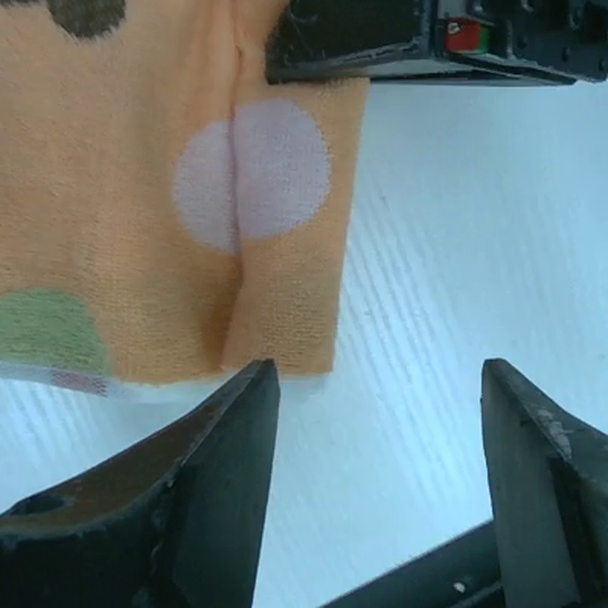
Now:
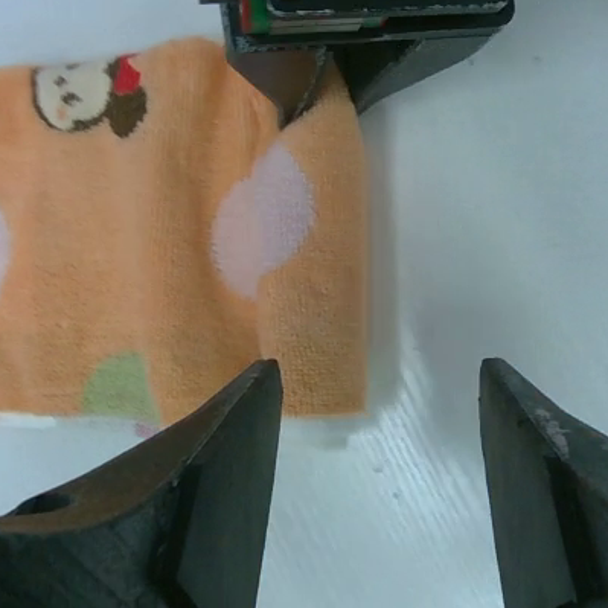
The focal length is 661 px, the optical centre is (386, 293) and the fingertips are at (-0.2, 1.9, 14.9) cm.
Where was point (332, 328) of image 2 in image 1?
[325, 293]
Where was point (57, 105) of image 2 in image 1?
out of view
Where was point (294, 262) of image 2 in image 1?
[307, 228]
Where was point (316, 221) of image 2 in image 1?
[331, 191]
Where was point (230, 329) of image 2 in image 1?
[194, 279]
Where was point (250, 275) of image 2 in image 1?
[226, 225]
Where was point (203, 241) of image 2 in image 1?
[168, 179]
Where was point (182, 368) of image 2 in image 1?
[151, 317]
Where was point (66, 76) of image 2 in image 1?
out of view
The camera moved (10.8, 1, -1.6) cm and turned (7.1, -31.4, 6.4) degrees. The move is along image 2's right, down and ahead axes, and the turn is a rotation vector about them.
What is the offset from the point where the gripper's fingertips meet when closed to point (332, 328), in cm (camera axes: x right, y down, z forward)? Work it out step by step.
Match in image 1: (325, 293)
Lens distortion: small
Without the rotation = (325, 293) rotated by (-7.1, 31.4, -6.4) degrees = (717, 367)
Shift in x = 717 − 332 = 385 px
Pixels from centre = 717 − 386 = 331 px
Depth = (focal length × move right − pixels from centre × move ahead) ÷ shift = (661 × 10.8 − 331 × (-1.6)) ÷ 385 = (7138.8 − (-529.6)) ÷ 385 = 7668.4 ÷ 385 = 19.9 cm
Right of the camera = (x − centre x) × depth ÷ focal length = (332 − 386) × 19.9 ÷ 661 = -1.6 cm
Down from the camera = (y − centre y) × depth ÷ focal length = (328 − 293) × 19.9 ÷ 661 = 1.1 cm
From the fingertips = (right, down, depth) − fingertips = (-1.6, 1.1, 19.9) − (-0.2, 1.9, 14.9) = (-1.4, -0.8, 5.0) cm
Between the fingers? no
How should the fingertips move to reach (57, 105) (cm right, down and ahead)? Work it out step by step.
Match in image 1: out of view, so can't triangulate
Depth by eye ≈ 23.8 cm
Right of the camera ≈ -12.0 cm
Down from the camera ≈ -6.8 cm
From the fingertips = (right, down, depth) − fingertips = (-12.0, -6.8, 23.8) − (-0.2, 1.9, 14.9) = (-11.8, -8.7, 8.9) cm
Between the fingers? no
